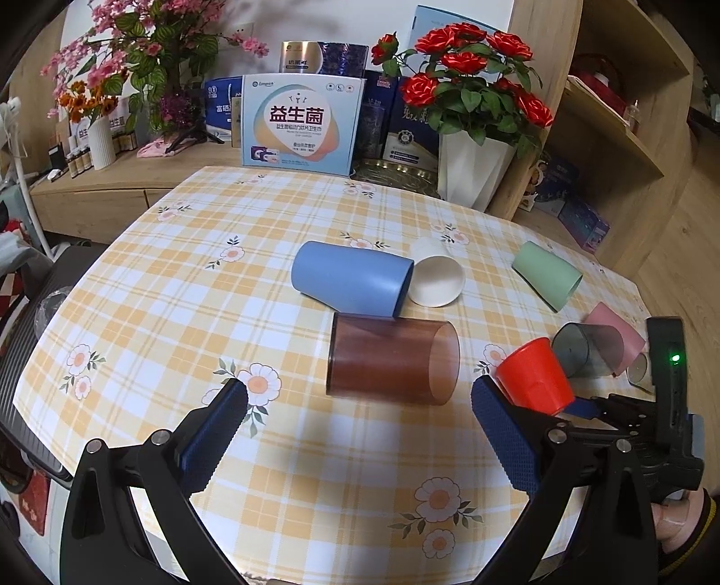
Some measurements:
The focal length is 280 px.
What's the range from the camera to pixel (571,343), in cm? about 24.6 cm
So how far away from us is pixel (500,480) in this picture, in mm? about 175 mm
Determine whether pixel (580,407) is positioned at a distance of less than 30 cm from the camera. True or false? true
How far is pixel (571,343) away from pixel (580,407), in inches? about 3.5 in
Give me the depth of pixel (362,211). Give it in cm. about 42.9 cm
